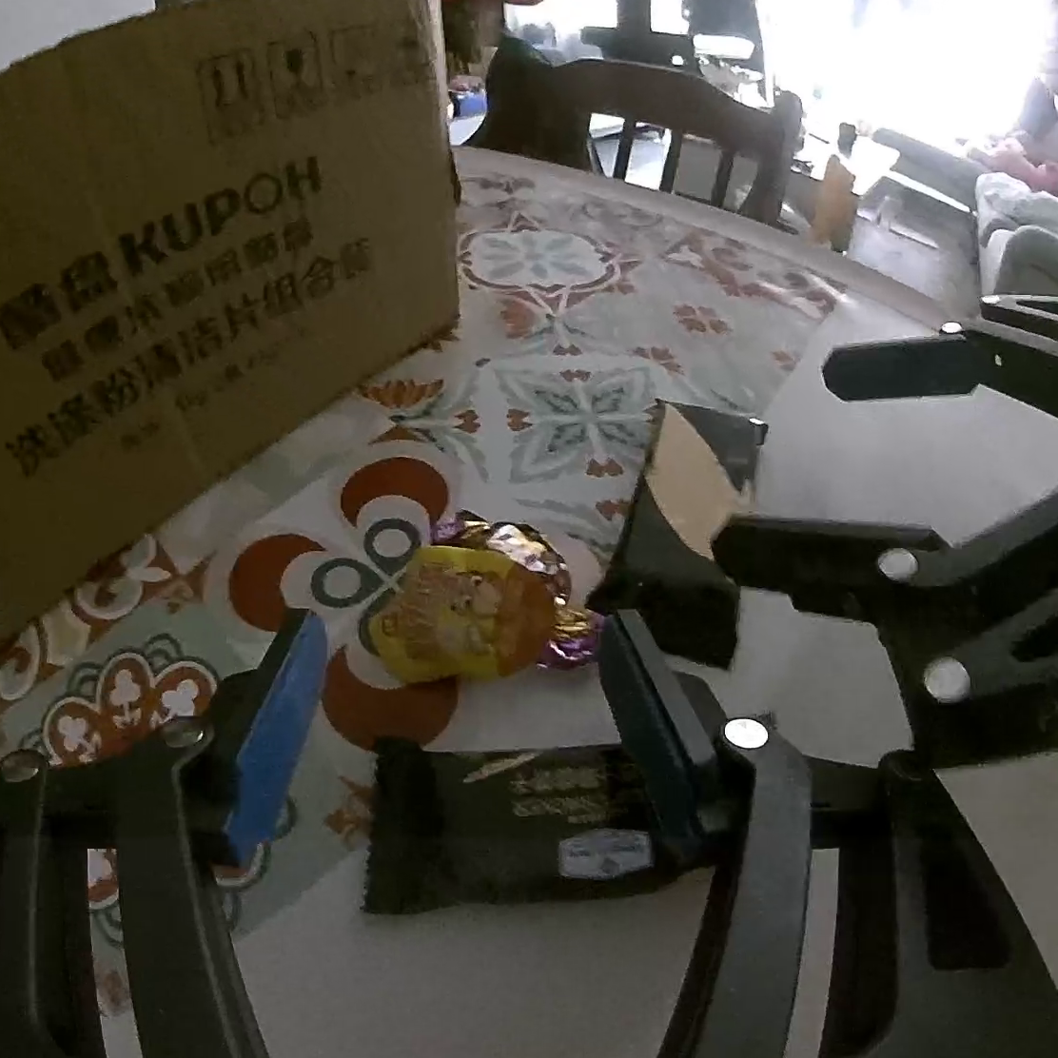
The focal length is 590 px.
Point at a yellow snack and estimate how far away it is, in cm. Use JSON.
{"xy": [469, 613], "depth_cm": 13.0}
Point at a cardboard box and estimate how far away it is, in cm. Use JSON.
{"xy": [30, 321], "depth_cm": 11.4}
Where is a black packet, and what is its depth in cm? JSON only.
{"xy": [559, 823], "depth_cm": 10.2}
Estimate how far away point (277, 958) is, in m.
0.09
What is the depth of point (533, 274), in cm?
28.0
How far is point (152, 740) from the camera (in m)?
0.07
